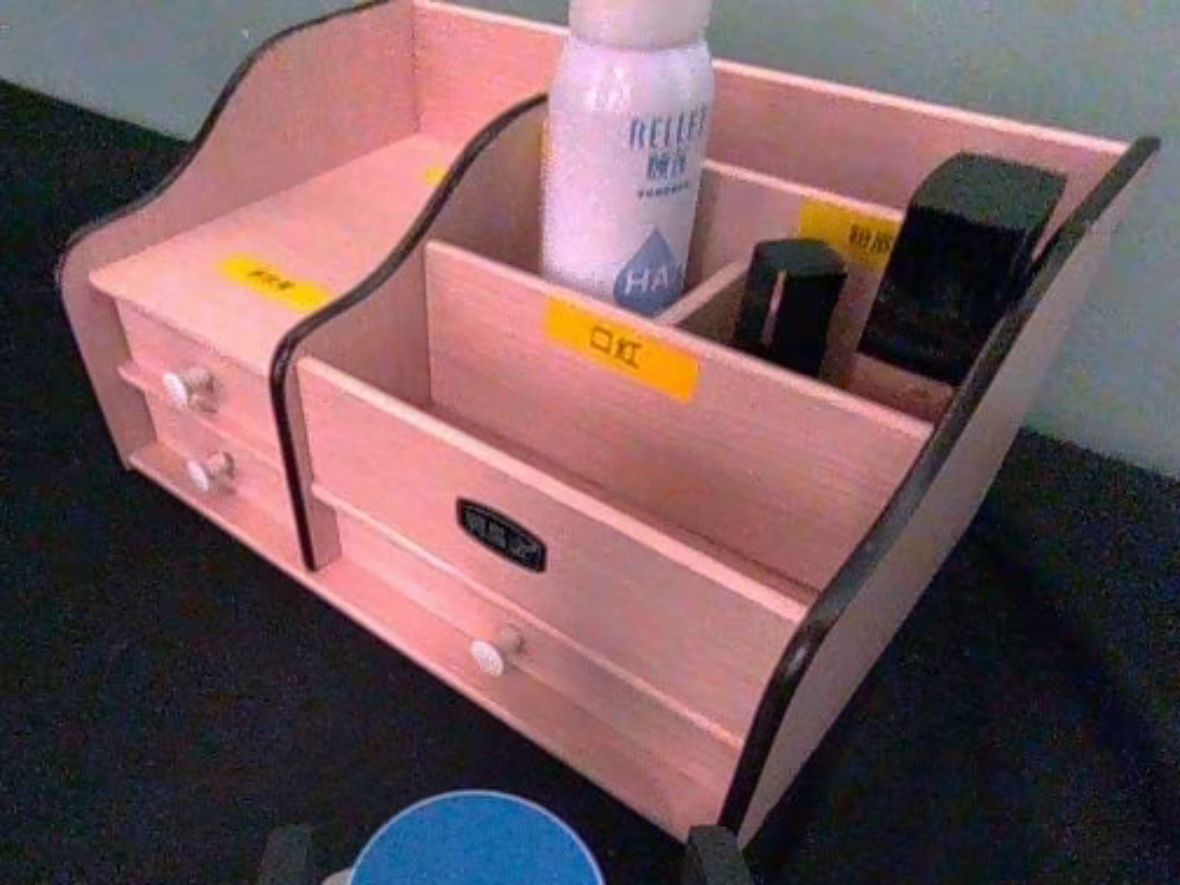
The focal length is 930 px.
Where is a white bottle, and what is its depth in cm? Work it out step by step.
Location: (633, 87)
Edges: (549, 143), (701, 160)
Span in the image = √((701 - 549)² + (160 - 143)²) = 153 px
Real span ≈ 4.1 cm
Depth = focal length · real span / span in the image = 930 · 4.1 / 153 = 24.9 cm
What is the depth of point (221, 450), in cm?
33.9
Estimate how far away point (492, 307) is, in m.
0.281
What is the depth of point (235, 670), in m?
0.303
